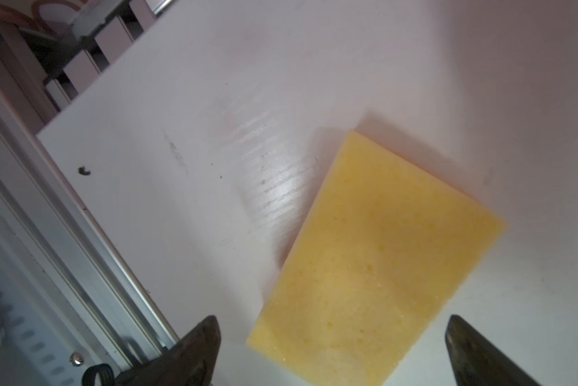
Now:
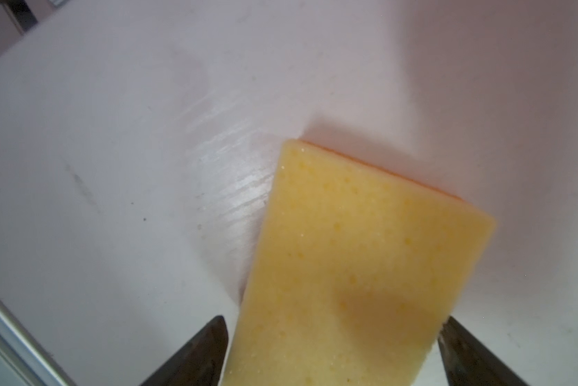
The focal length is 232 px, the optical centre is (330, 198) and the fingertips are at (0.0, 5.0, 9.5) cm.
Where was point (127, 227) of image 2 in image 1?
[206, 186]
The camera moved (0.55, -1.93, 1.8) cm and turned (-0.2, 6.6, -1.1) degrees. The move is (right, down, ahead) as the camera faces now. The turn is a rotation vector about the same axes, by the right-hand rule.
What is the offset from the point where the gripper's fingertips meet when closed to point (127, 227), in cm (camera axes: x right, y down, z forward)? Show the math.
In image 1: (206, 186)
Lens distortion: small
Corrected for the turn = (206, 186) rotated by (0.2, -6.6, 1.1) degrees = (169, 181)
Shift in y = 181 − 227 = -46 px
Pixels from centre = 181 − 198 = -17 px
Depth = (focal length × move down − pixels from centre × move ahead) ÷ shift = (232 × (-1.93) − (-17) × 1.8) ÷ (-46) = (-447.76 − (-30.6)) ÷ (-46) = -417.16 ÷ (-46) = 9.1 cm
Right of the camera = (x − centre x) × depth ÷ focal length = (127 − 330) × 9.1 ÷ 232 = -8.0 cm
Down from the camera = (y − centre y) × depth ÷ focal length = (227 − 198) × 9.1 ÷ 232 = 1.1 cm
Offset = (right, down, depth) − fingertips = (-8.0, 1.1, 9.1) − (0.0, 5.0, 9.5) = (-8.0, -3.9, -0.4) cm
Would the fingertips close on that exact spot? no
